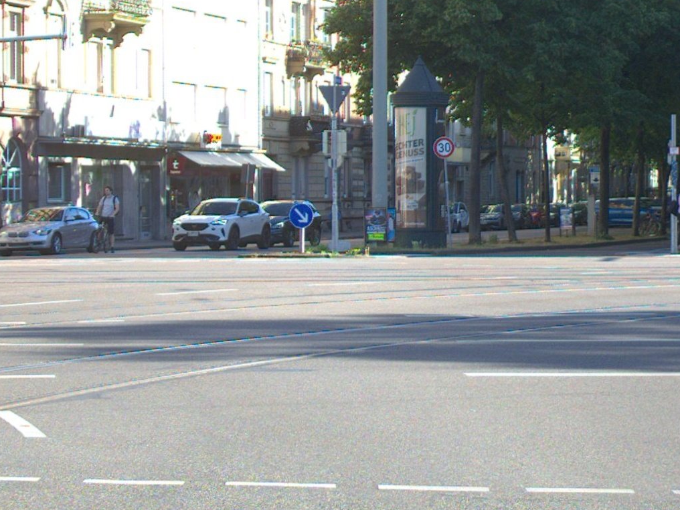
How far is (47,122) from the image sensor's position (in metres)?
75.6

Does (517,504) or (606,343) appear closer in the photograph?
(517,504)

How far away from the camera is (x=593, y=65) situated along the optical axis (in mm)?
69396

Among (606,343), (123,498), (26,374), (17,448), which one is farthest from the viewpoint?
(606,343)

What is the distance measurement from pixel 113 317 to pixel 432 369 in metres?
7.07

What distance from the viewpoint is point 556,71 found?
68.5 m

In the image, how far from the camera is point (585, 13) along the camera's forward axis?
6864 cm

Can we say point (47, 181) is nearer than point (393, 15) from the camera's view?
No

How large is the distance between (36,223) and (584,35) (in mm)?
17294

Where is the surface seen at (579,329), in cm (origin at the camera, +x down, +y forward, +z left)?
(71, 2190, -229)

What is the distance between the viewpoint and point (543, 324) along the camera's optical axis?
22.4 metres

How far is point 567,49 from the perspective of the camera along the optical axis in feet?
224

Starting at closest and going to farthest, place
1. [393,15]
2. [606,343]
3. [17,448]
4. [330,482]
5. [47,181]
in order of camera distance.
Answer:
[330,482] → [17,448] → [606,343] → [393,15] → [47,181]

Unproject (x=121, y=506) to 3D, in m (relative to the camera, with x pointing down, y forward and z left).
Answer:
(1.12, 10.29, 0.98)

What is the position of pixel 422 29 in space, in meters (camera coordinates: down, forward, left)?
(-6.70, 68.67, -2.47)

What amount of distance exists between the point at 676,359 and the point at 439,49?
5289 cm

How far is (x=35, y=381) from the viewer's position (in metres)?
16.2

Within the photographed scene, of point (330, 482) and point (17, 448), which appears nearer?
point (330, 482)

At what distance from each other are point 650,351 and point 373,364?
2859 mm

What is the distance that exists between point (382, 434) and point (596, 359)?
18.4 ft

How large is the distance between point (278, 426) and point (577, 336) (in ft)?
25.2

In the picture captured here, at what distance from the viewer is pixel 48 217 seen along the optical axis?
66863 mm

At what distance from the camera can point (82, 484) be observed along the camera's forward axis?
35.4ft
